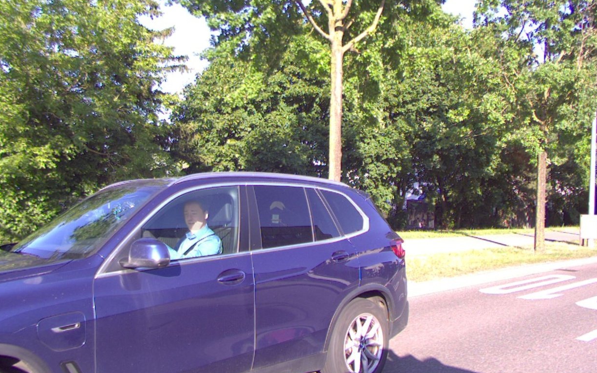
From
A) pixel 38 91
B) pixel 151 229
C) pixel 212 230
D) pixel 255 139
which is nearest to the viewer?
pixel 151 229

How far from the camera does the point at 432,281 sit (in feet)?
30.5

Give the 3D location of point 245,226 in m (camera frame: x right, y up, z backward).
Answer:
(-0.42, -0.30, -3.74)

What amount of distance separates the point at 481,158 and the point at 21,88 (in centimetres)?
2398

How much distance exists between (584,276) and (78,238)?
10.9 metres

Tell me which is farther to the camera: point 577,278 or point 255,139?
point 255,139

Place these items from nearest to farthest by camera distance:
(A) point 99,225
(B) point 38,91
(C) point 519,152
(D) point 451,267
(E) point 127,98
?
(A) point 99,225 → (D) point 451,267 → (E) point 127,98 → (B) point 38,91 → (C) point 519,152

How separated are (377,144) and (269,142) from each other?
5.15m

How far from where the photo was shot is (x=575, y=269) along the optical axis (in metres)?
12.6

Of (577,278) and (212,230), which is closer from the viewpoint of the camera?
(212,230)

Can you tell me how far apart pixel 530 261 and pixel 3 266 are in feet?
41.6

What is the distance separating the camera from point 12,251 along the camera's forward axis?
318cm

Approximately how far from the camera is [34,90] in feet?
54.2

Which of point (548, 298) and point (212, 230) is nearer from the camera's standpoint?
point (212, 230)

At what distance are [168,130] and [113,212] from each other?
13.1 metres

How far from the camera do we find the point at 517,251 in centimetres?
1544

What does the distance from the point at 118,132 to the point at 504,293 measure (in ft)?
44.5

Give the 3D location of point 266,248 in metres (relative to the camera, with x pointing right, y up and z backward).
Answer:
(-0.24, -0.43, -3.49)

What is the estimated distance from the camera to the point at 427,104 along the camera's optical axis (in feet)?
92.4

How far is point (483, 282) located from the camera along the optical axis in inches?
396

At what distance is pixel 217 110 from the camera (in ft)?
80.2

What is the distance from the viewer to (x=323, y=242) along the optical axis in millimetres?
3859

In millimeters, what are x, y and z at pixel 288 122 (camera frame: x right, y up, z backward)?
(-566, 2964, -23739)
